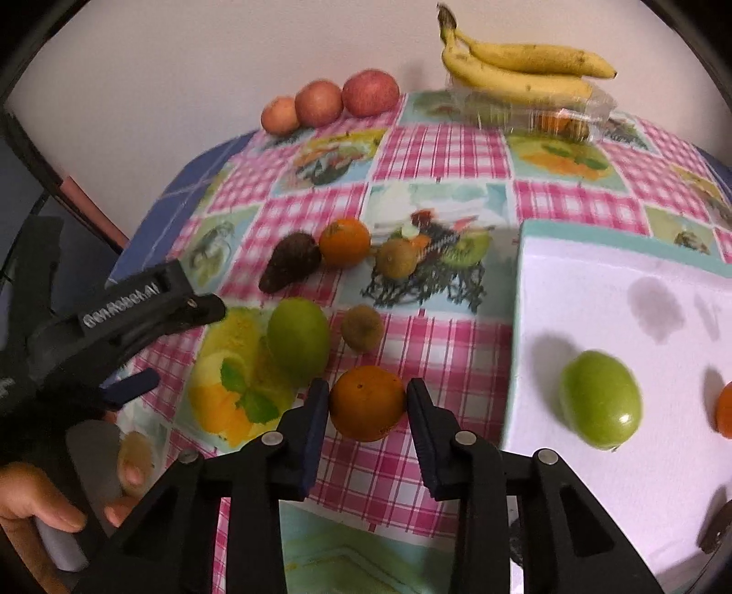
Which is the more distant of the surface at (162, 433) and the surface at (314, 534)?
The surface at (162, 433)
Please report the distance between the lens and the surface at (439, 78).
301 mm
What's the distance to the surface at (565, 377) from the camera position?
102 mm
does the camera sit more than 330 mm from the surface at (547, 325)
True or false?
False
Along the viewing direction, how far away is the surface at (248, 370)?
188 mm
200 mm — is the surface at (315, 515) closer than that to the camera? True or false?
True
